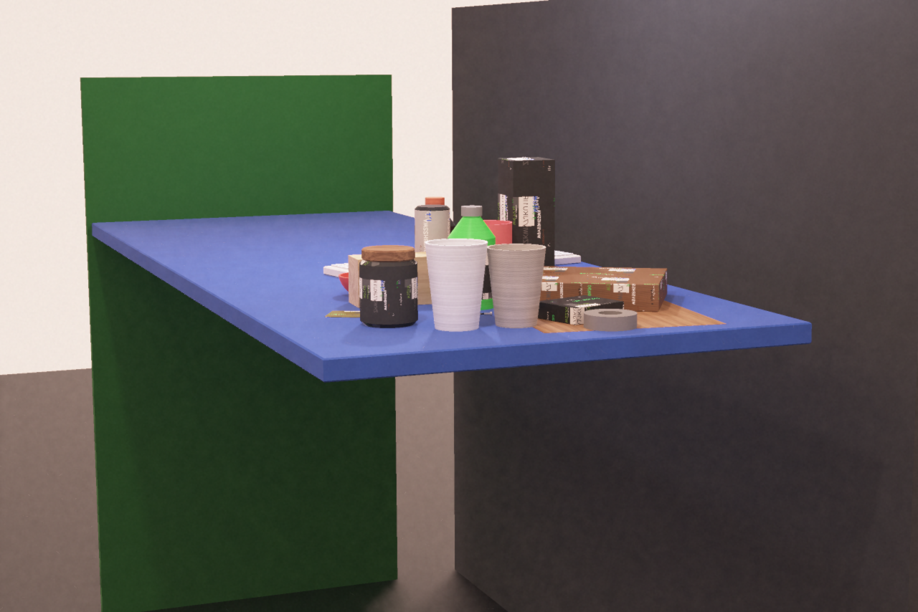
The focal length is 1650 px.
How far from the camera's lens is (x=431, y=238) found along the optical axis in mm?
2449

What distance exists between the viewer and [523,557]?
3.623 meters

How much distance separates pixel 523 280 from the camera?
215.9 cm

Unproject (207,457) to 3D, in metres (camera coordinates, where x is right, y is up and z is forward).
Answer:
(-0.572, -0.345, 3.748)

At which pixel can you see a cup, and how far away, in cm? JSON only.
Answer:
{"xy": [456, 281], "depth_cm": 213.7}

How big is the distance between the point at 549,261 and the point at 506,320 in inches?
14.96

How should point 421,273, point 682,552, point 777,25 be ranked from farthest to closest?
point 682,552 → point 777,25 → point 421,273

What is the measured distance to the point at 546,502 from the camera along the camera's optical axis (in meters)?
3.488

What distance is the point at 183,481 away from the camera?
12.254 feet

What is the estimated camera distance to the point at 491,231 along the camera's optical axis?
8.049 ft

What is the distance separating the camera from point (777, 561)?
2.641m

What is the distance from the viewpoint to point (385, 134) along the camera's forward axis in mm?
3794

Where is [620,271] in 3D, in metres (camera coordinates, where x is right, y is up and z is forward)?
(0.239, 0.050, 2.434)

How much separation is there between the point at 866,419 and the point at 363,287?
771 millimetres

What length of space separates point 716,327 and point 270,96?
1.760 meters

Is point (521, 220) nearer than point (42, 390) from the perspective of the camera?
Yes

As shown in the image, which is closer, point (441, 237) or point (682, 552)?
point (441, 237)

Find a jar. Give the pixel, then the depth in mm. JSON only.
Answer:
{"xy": [388, 287], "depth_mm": 2168}

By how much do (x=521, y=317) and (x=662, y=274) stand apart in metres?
0.319
